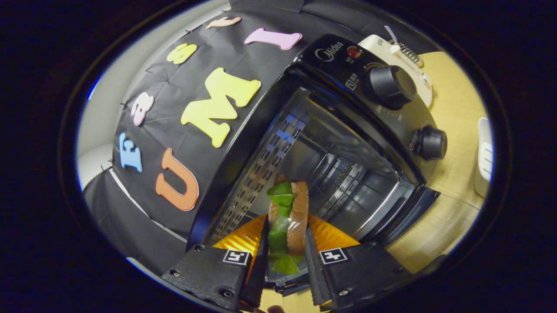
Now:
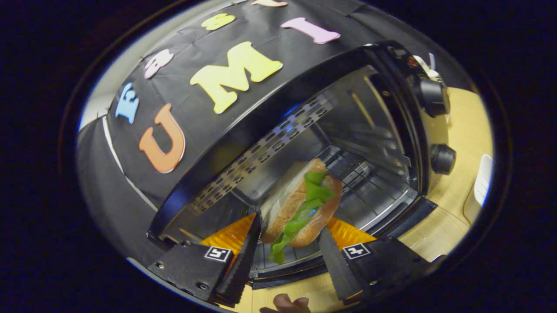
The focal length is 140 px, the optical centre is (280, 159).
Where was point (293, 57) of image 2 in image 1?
[268, 70]
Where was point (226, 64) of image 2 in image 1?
[208, 96]
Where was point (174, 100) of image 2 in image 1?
[173, 143]
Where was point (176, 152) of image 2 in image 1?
[192, 191]
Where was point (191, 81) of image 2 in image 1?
[182, 121]
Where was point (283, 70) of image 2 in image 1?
[262, 88]
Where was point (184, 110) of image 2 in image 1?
[185, 151]
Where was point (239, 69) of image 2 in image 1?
[222, 98]
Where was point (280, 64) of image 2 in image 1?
[258, 82]
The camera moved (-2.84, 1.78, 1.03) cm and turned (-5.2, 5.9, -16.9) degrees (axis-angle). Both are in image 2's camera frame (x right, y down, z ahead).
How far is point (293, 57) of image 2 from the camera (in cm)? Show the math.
Same point in image 1: (268, 70)
Lens distortion: too large to triangulate
Depth by eye ≈ 43.5 cm
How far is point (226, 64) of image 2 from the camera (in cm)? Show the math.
Same point in image 1: (208, 96)
Lens distortion: too large to triangulate
Depth by eye ≈ 43.1 cm
